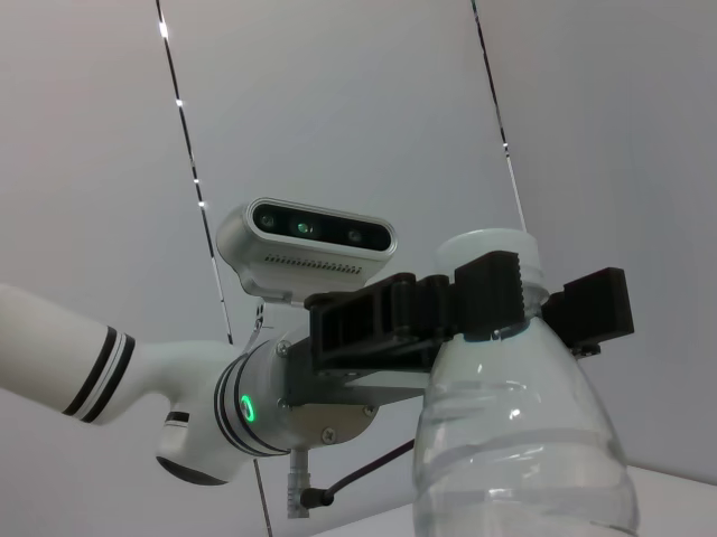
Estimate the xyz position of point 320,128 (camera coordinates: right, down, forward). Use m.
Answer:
(-0.056, -0.177, 0.843)

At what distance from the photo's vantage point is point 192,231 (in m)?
0.787

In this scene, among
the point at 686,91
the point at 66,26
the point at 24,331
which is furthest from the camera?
the point at 66,26

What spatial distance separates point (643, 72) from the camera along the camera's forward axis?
662 millimetres

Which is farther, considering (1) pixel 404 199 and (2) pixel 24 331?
(1) pixel 404 199

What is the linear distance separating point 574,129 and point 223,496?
573 mm

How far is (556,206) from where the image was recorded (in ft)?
2.762

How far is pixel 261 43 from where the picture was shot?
829 mm

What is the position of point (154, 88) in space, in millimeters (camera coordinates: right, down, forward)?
(-245, -210, 789)

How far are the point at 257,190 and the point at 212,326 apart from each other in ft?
0.556

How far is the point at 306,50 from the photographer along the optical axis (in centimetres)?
84.5

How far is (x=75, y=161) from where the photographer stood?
0.757 metres

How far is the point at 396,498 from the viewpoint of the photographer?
2.681ft

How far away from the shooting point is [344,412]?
35.5cm

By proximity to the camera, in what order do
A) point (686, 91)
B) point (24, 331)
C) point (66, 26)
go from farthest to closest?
point (66, 26), point (686, 91), point (24, 331)

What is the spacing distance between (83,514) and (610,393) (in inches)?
23.87

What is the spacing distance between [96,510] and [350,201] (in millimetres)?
446

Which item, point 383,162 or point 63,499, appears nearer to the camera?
point 63,499

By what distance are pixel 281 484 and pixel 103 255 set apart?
12.88 inches

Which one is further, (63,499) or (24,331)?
(63,499)

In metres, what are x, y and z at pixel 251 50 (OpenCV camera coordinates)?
(-0.138, -0.265, 0.824)

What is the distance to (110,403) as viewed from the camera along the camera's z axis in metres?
0.443

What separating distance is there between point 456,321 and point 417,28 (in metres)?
0.736
